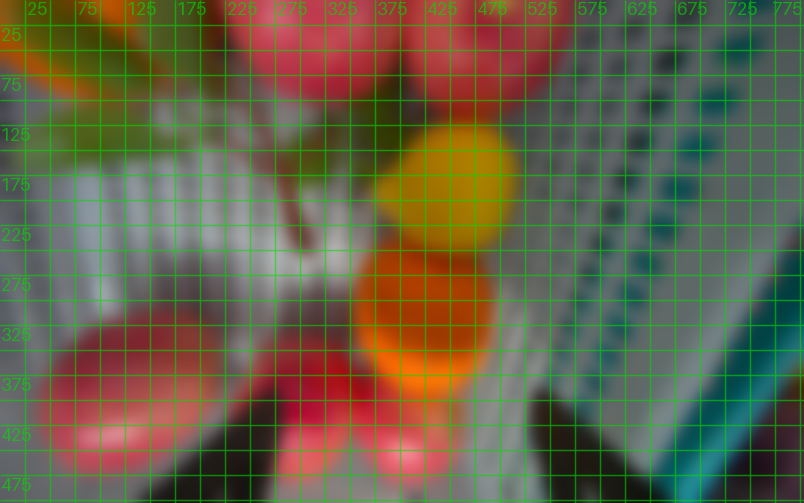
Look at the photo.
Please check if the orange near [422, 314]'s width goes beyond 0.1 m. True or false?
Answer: false
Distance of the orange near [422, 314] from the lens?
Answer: Its depth is about 0.107 m.
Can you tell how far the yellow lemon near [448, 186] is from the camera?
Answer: Somewhere near 0.102 m.
